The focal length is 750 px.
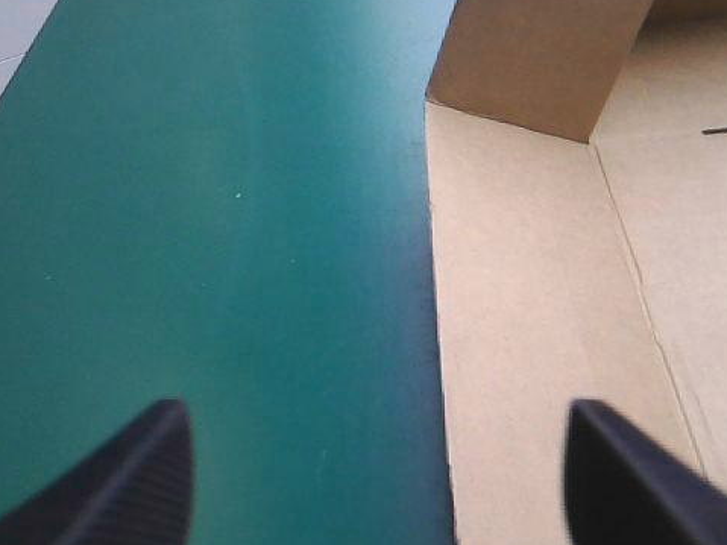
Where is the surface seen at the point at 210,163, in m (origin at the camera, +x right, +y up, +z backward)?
(-0.093, 0.067, -0.458)

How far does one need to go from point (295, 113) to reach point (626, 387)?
282mm

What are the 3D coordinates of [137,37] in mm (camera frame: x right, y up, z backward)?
(-178, 186, -596)

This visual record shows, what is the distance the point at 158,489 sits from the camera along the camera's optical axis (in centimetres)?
10.2

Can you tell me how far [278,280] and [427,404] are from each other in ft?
0.352

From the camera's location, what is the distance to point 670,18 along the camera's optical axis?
18.86 inches

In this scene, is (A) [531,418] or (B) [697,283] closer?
(A) [531,418]

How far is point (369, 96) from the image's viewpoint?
0.486 meters

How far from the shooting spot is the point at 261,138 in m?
0.469

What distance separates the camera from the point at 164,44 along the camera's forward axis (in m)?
0.581

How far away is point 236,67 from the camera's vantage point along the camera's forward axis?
0.539m

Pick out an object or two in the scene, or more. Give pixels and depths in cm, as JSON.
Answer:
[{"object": "bare cover", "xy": [170, 233], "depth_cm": 41.5}, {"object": "box", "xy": [582, 324], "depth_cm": 31.5}]

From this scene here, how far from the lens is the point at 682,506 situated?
85 millimetres

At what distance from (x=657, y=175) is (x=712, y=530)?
34.0cm

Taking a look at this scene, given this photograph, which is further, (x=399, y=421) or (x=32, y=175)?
(x=32, y=175)

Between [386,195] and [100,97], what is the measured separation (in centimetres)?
24.6

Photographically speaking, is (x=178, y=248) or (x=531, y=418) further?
(x=178, y=248)

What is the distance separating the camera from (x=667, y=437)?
11.22 inches
